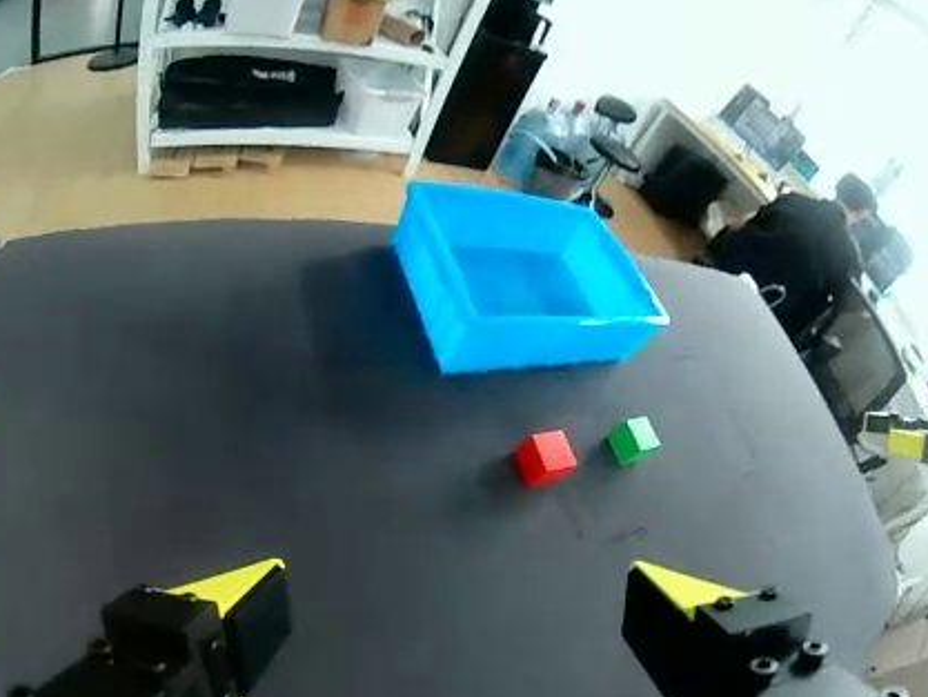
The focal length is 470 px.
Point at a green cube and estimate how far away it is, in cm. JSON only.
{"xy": [635, 442], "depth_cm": 37.0}
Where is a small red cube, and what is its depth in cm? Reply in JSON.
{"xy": [546, 459], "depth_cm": 32.6}
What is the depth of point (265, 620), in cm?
9.0
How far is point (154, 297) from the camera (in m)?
0.308
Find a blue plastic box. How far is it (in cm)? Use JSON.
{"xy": [519, 281], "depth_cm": 46.5}
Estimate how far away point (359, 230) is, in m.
0.431
